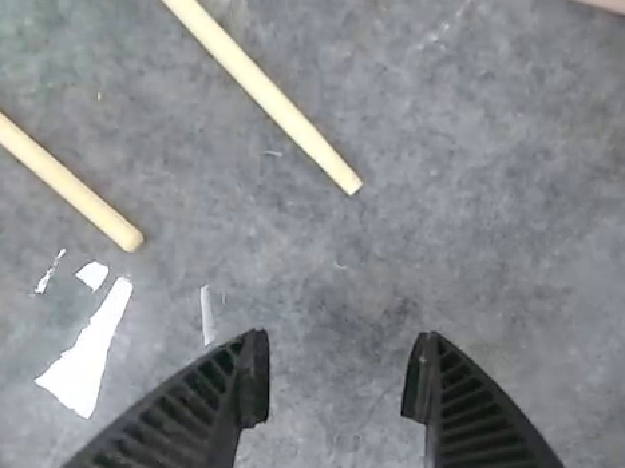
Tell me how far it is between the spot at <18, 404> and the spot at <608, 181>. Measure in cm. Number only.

15.6

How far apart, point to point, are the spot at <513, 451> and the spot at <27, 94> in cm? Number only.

13.1

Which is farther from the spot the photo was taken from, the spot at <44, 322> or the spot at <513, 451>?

spot at <44, 322>

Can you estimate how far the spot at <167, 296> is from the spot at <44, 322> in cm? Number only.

3.3

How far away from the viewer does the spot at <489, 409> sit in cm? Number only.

10.4

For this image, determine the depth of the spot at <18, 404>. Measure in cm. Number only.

15.7

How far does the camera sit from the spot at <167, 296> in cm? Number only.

15.1

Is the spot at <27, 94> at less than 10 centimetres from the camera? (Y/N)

N

